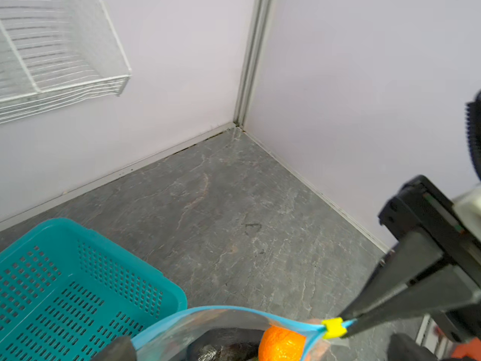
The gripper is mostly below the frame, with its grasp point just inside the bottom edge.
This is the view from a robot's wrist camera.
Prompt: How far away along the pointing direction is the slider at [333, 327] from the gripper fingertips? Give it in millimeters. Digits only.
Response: 45

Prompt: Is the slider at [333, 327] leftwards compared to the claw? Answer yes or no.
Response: No

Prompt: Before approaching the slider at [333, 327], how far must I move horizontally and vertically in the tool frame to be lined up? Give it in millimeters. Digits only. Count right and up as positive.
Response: [48, -43]

